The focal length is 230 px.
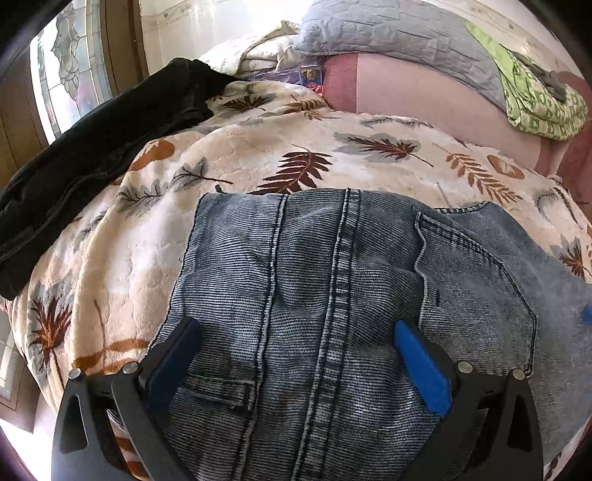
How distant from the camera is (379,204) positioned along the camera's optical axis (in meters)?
0.137

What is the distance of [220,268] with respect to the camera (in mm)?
119

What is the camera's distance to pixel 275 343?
94 mm

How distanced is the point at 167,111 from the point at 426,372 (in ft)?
1.771

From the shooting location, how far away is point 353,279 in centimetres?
10.6

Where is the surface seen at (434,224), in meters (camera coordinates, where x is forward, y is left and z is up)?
(0.135, -0.096, 0.021)

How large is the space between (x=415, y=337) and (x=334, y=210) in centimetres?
8.2

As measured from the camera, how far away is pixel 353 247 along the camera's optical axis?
11.7cm

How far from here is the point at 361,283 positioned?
0.343 ft

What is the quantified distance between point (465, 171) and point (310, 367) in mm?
376

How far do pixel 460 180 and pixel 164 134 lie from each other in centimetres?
50.9

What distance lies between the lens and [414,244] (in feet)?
0.405

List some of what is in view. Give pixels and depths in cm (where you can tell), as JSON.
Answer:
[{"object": "window", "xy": [70, 74]}, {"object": "grey pillow", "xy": [400, 33]}, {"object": "pink cushion", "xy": [425, 88], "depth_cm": 40.0}, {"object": "black garment", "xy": [92, 147]}, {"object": "green patterned cloth", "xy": [540, 99]}, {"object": "leaf-print blanket", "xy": [258, 155], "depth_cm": 26.3}]

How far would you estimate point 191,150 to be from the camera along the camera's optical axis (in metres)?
0.245

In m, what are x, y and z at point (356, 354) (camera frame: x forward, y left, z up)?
(0.088, -0.026, -0.043)

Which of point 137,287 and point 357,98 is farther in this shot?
point 357,98

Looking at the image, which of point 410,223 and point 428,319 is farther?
point 410,223

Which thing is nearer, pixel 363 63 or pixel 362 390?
pixel 362 390
